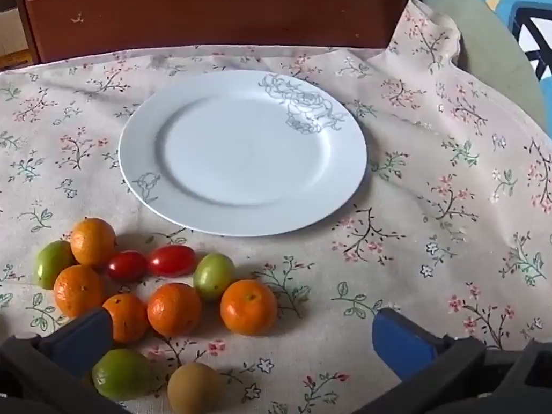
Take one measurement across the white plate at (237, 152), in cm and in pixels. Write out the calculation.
True size ≈ 20.3 cm
Edges: (119, 153), (366, 153)
Apparent size = 366 − 119 = 247 px
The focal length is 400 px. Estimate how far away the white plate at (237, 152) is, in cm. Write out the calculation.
Distance = focal length × true size / apparent size = 400 × 20.3 / 247 = 32.9 cm
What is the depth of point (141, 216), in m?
0.29
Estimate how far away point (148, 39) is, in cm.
40.9
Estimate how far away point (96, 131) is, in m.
0.35
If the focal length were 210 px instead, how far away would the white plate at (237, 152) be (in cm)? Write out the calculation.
Distance = focal length × true size / apparent size = 210 × 20.3 / 247 = 17.3 cm
